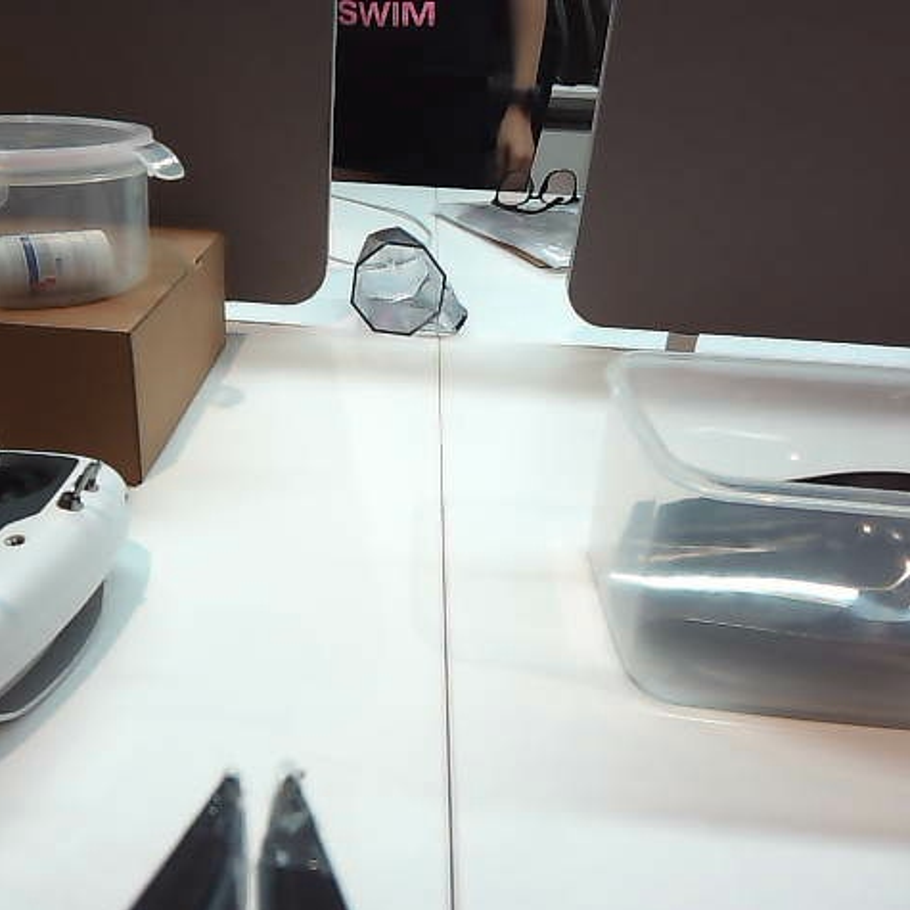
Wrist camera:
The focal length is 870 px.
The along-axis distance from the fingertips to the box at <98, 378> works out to 34.6cm.
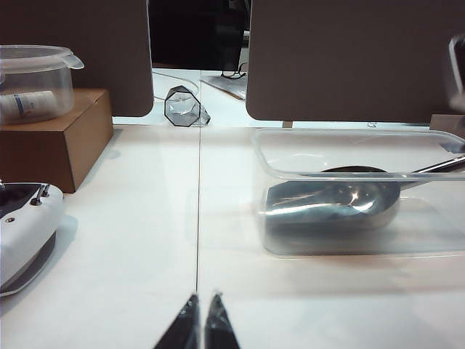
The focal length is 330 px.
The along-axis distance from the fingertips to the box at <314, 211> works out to 21.2cm.
